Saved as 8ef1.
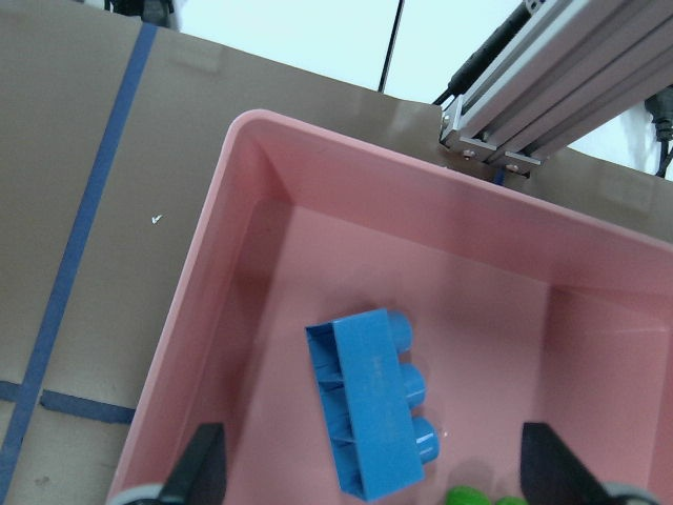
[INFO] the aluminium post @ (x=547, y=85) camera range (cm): 24
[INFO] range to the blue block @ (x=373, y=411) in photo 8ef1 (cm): 27
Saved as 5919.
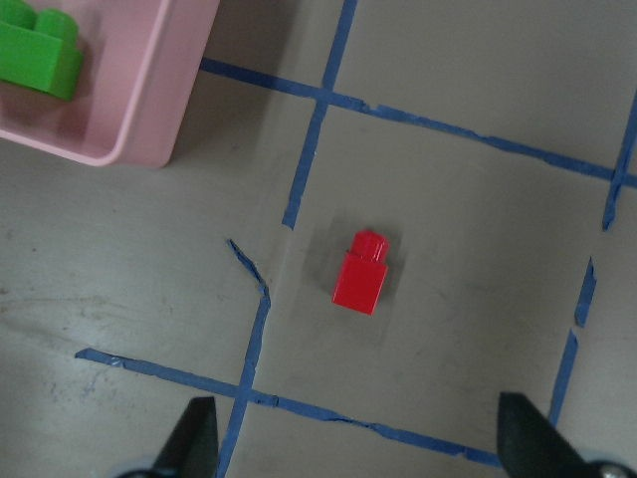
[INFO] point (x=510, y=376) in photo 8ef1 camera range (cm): 32
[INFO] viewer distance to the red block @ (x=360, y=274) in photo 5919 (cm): 33
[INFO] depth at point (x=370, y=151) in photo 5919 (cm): 35
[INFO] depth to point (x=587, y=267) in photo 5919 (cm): 36
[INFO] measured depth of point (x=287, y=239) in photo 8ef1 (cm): 31
